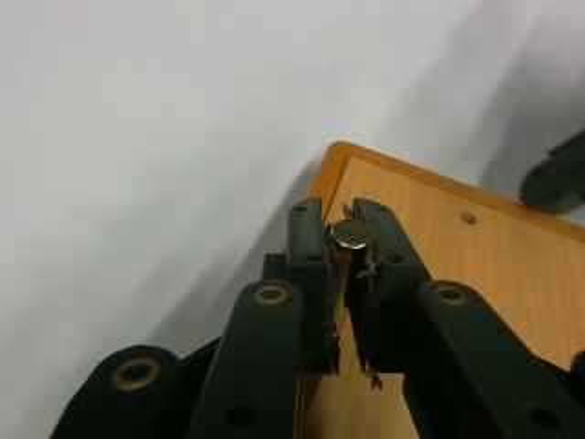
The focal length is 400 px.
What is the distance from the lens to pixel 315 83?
0.657 feet

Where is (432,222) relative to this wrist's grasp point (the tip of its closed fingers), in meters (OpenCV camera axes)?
(0.036, -0.001, 0.024)

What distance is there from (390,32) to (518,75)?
0.07 m

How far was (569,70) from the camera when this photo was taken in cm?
22.3

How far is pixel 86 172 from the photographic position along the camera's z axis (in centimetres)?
16.6

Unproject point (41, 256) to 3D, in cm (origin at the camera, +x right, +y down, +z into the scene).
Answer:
(-9.4, 1.4, 14.9)

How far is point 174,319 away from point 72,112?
0.11 m

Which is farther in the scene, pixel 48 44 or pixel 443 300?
pixel 48 44

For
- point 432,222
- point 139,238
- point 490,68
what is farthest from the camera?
point 490,68

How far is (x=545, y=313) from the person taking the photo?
0.11 m

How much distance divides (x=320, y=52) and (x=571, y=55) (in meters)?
0.15

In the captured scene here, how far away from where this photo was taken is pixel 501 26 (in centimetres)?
23.4

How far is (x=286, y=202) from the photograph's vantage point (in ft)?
0.56

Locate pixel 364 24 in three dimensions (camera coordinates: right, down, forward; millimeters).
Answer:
(41, -110, 223)

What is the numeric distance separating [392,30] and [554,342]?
0.602 ft

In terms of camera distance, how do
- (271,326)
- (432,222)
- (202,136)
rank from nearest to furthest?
(271,326)
(432,222)
(202,136)

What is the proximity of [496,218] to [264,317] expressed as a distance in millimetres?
114

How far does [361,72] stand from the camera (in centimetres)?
20.7

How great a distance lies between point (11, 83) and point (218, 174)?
0.11 metres

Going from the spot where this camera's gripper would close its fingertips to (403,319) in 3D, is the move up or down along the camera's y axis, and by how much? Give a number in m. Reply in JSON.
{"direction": "down", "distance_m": 0.018}

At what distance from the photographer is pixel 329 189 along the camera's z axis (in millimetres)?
139

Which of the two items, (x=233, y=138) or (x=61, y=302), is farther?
(x=233, y=138)

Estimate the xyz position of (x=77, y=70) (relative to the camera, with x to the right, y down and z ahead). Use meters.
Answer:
(-0.102, -0.071, 0.189)

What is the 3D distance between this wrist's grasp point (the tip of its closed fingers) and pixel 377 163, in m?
0.06

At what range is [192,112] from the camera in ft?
0.61

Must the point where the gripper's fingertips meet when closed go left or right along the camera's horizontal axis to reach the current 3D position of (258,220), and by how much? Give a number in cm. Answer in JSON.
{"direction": "left", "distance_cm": 2.6}

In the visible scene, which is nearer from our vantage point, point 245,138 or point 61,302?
point 61,302
